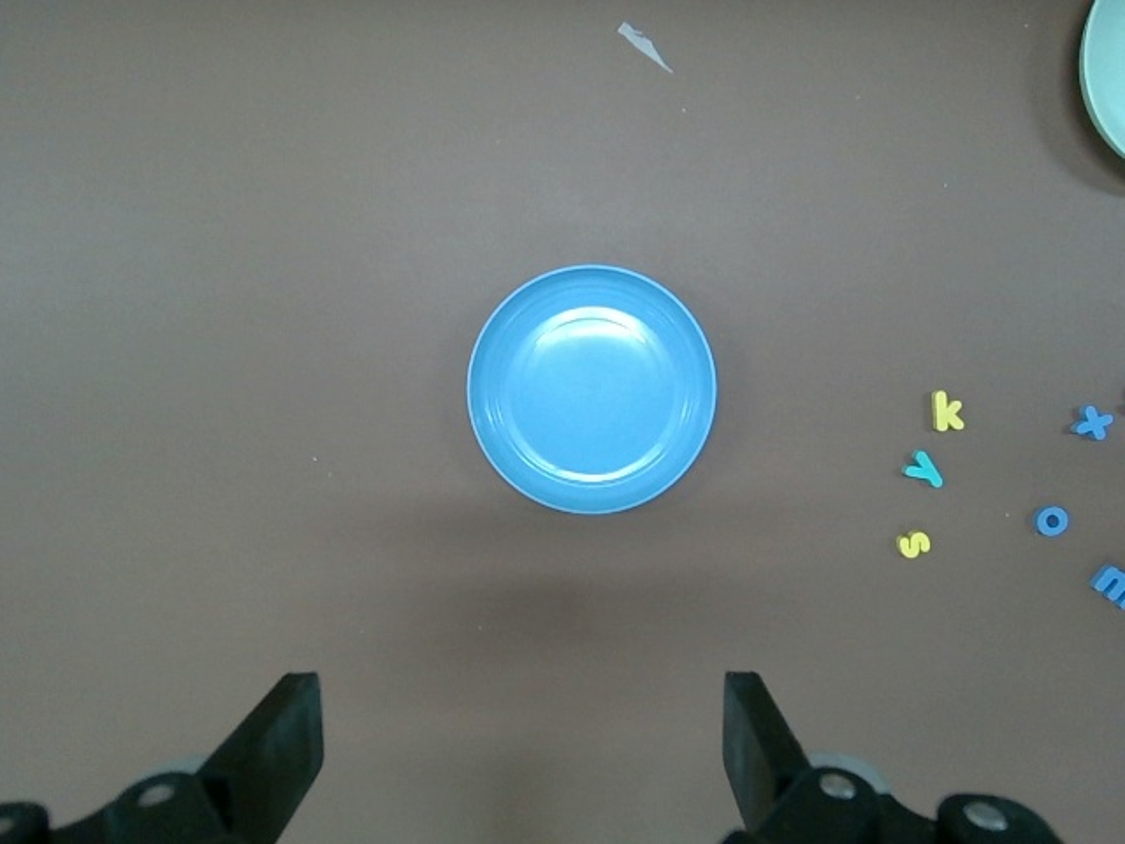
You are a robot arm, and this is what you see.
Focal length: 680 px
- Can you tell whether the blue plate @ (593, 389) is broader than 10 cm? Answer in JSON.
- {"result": true}
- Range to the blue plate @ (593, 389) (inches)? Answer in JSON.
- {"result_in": 22.0}
